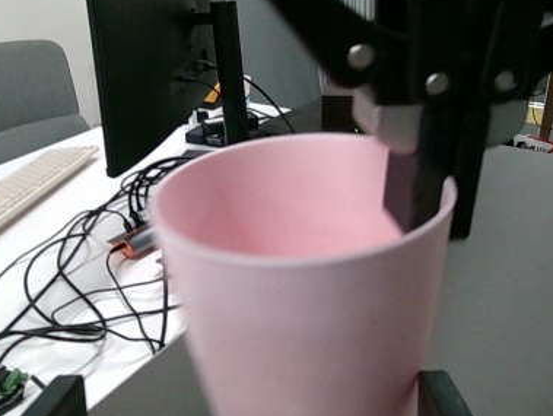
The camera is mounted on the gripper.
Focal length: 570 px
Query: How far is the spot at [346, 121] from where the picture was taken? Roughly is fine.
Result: Estimated at 114 cm.
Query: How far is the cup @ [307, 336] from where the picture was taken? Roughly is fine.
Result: Estimated at 13 cm.
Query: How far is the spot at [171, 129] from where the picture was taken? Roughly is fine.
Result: Estimated at 89 cm.
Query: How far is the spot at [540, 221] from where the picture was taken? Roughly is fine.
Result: Estimated at 87 cm.
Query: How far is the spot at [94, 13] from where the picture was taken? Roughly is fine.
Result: Estimated at 64 cm.
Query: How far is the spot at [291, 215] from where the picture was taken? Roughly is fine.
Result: Estimated at 19 cm.
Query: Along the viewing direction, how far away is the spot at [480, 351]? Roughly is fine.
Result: Looks like 63 cm.
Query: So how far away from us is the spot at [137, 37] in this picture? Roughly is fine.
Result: That's 74 cm.
